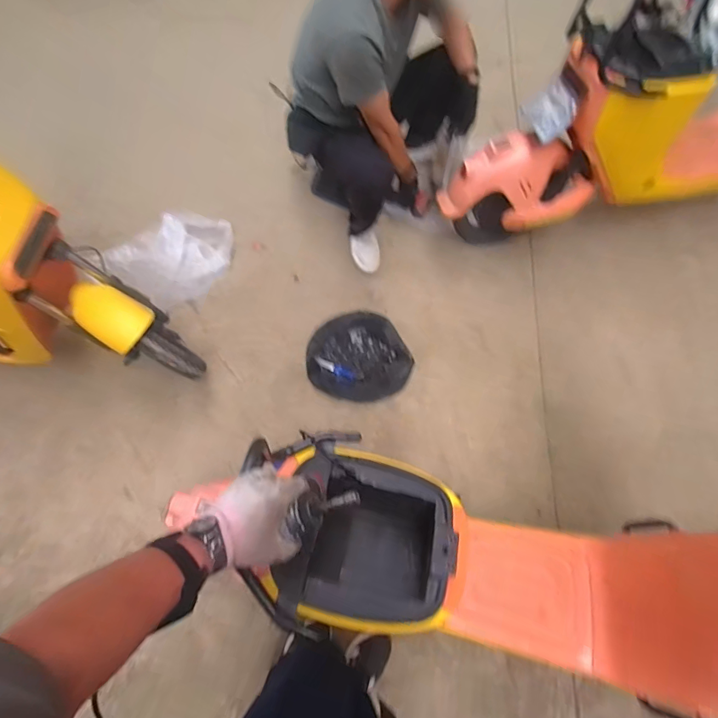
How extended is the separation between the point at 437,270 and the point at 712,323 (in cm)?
88.2

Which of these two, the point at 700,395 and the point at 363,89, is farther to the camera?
the point at 700,395

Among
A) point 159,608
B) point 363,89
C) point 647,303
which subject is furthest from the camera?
point 647,303

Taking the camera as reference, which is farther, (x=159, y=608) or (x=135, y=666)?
(x=135, y=666)

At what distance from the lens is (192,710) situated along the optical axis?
108.6 centimetres

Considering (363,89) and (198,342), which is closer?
(363,89)

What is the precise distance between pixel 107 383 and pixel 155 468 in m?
0.32

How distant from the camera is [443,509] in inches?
29.10

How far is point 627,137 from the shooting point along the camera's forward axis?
108.8 centimetres

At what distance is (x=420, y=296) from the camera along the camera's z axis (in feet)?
4.85

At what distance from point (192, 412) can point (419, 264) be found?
0.93m

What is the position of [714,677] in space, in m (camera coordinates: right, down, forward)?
(0.614, 0.550, 0.719)

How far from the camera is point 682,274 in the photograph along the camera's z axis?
1.35 m

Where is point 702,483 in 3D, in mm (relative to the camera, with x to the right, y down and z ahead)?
(1012, 365, 1225)

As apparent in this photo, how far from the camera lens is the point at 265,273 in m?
1.53

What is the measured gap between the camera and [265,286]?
151.2 centimetres

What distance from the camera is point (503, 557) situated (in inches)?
39.52

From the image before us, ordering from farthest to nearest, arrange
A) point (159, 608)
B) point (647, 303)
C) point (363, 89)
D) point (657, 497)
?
point (647, 303)
point (657, 497)
point (363, 89)
point (159, 608)

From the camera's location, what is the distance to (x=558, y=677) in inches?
42.88

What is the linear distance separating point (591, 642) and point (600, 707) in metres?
0.34

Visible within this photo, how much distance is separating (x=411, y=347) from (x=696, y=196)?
1.08 metres

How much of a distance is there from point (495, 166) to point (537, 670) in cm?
139.4

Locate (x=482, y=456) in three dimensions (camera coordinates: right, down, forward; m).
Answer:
(0.397, 0.314, 1.338)
